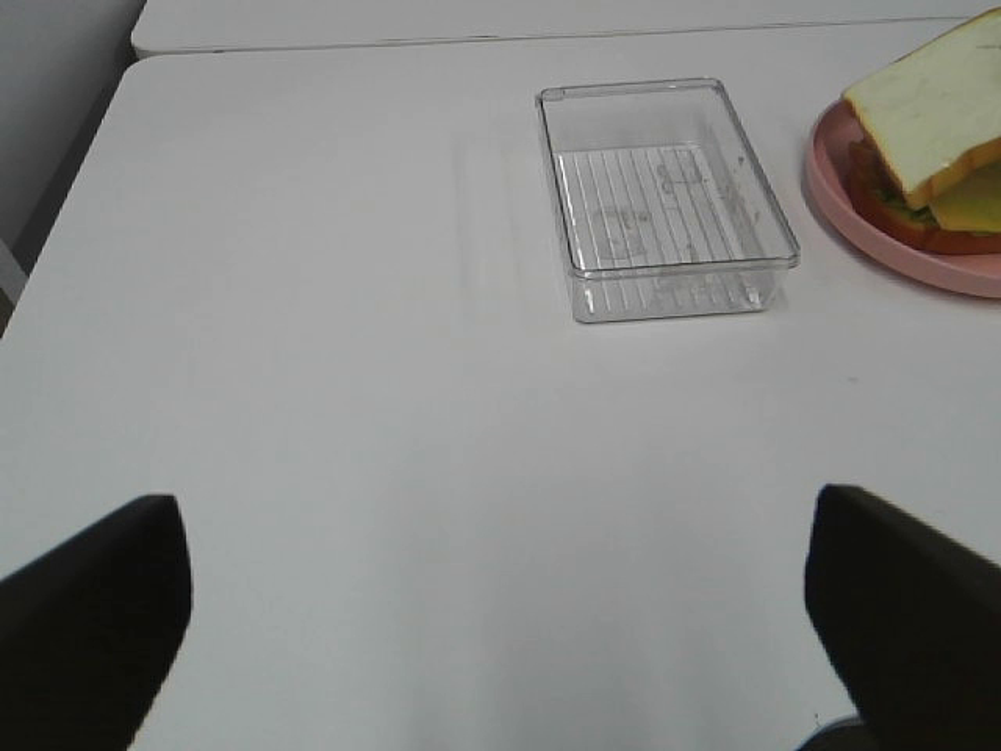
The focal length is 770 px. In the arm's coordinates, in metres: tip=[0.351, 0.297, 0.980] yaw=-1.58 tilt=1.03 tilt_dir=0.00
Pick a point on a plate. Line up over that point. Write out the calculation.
Plate: pixel (972, 274)
Where the gripper would land: below the picture
Gap right in the picture: about 0.283 m
Gap up in the picture: about 0.265 m
Picture right, in the arm's axes = (cos(yaw), sin(yaw)) = (cos(-1.58), sin(-1.58)) = (-0.009, -1.000)
Picture up, in the arm's axes = (-sin(yaw), cos(yaw)) = (1.000, -0.009)
Move = gap right * picture right + gap up * picture up = 0.283 * (-0.009, -1.000) + 0.265 * (1.000, -0.009) = (0.262, -0.285) m
Target = tip + move = (0.351, 0.297) + (0.262, -0.285) = (0.613, 0.012) m
Length of the move = sqrt(0.262^2 + (-0.285)^2) = 0.387 m
Lined up already (within 0.02 m)? 0.387 >= 0.02, so no
